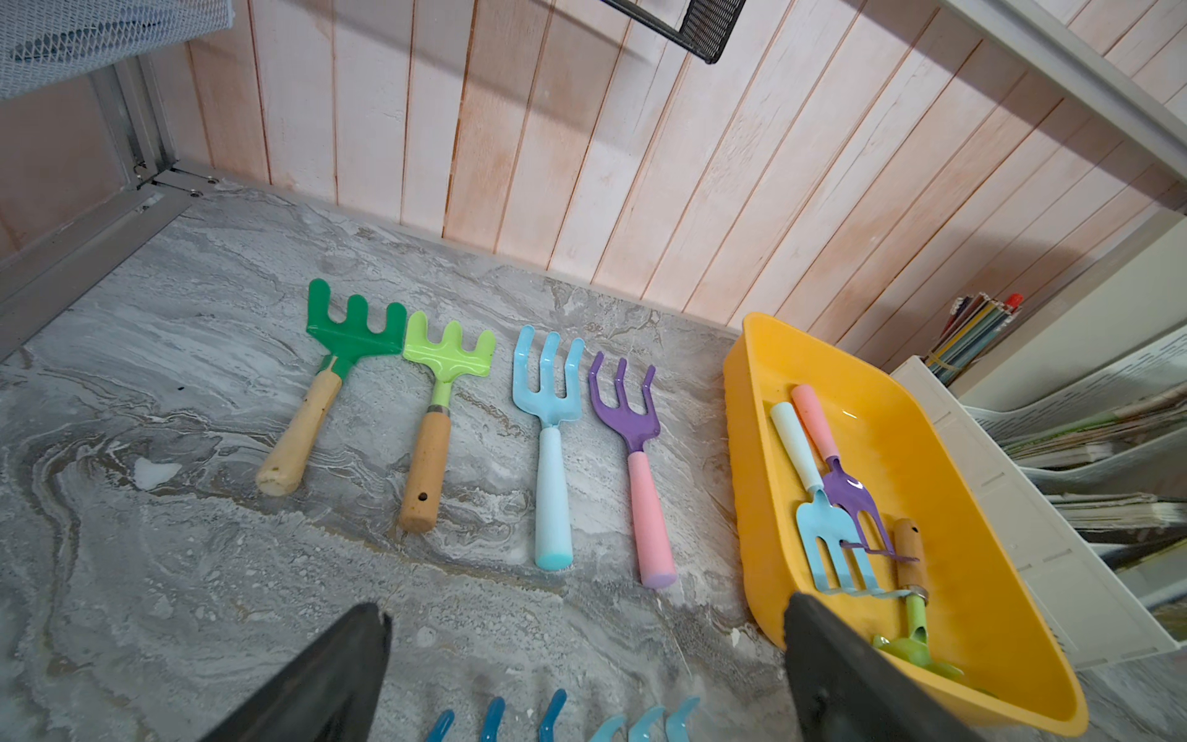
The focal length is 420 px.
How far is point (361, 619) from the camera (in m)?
0.09
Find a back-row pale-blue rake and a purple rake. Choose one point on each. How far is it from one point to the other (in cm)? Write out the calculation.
Back-row pale-blue rake: at (548, 384), depth: about 38.6 cm
Purple rake: at (625, 412), depth: about 40.1 cm
Gap across the image: about 7.7 cm
Depth gap = 40.1 - 38.6 = 1.5 cm
Distance = sqrt(gap across the image^2 + depth gap^2) = sqrt(7.7^2 + 1.5^2) = 7.8 cm
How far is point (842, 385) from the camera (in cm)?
52.8
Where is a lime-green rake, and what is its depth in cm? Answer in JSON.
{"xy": [449, 350], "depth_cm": 35.3}
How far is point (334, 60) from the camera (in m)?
0.40
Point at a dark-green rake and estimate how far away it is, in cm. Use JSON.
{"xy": [350, 329], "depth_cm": 33.5}
